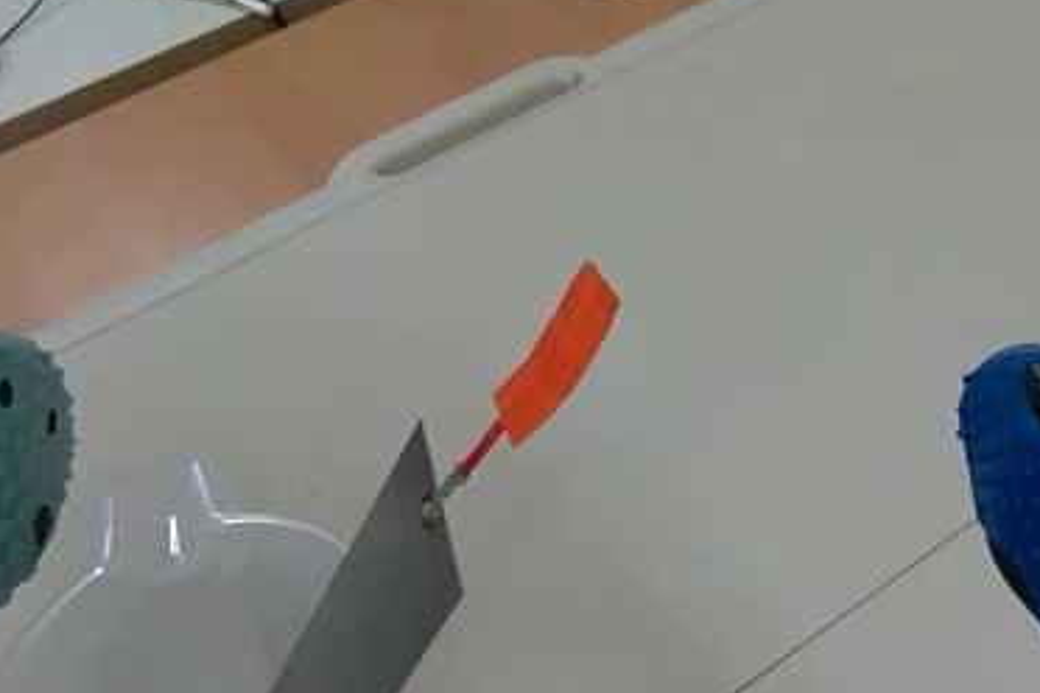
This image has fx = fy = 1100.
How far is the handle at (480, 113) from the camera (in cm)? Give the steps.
Actual size ≈ 12.8 cm
Edges: (334, 183), (589, 61)
Size in pixels = √((589 - 334)² + (183 - 61)²) = 283 px
Depth = focal length · actual size / size in pixels = 1100 · 12.8 / 283 = 49.8 cm
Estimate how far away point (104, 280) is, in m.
0.743
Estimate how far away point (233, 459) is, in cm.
38.3
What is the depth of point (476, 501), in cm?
36.6
